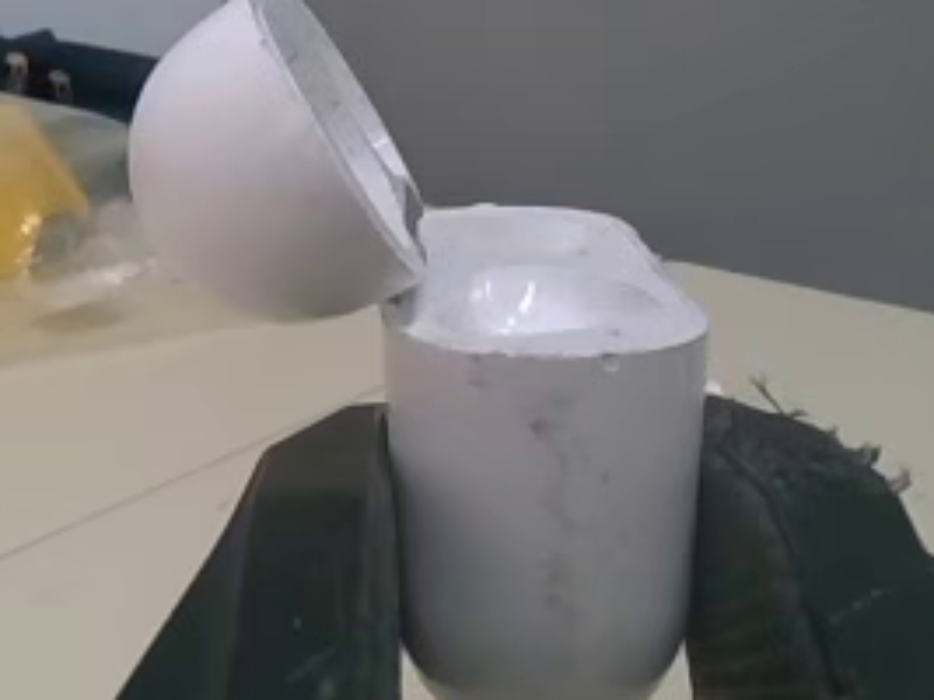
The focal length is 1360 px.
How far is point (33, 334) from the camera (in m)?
0.515
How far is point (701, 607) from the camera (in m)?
0.085
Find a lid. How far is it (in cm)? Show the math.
Position in the image: (271, 187)
Edges: (189, 37), (338, 314)
Size in pixels = √((338 − 189)² + (314 − 37)²) = 315 px
Real size ≈ 2.0 cm
Depth = focal length × real size ÷ size in pixels = 1360 × 2.0 ÷ 315 = 8.6 cm
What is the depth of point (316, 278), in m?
0.085
